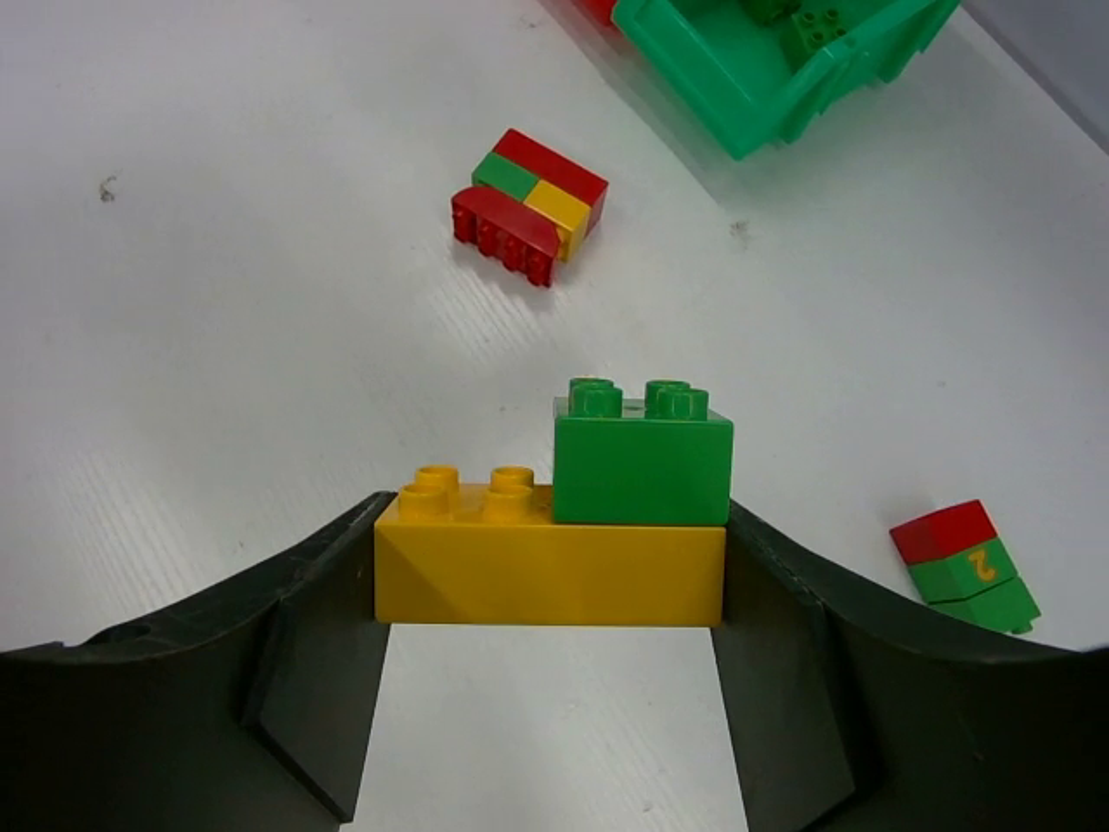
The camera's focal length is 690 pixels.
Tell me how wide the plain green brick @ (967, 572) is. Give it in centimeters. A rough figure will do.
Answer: 2 cm
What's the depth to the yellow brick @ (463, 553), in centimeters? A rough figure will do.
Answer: 12 cm
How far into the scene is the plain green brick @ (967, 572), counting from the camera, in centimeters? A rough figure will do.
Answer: 31 cm
